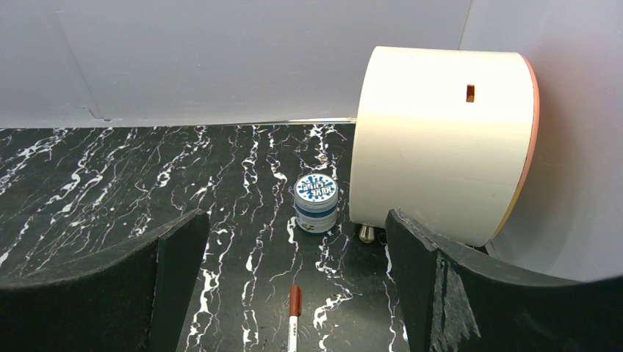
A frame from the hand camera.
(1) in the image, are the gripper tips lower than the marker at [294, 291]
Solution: No.
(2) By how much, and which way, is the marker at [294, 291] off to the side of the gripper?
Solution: 1.3cm to the left, approximately.
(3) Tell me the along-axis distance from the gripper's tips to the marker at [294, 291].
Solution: About 7.1cm.
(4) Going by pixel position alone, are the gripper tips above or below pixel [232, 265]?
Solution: The gripper tips appear above pixel [232, 265] in the picture.
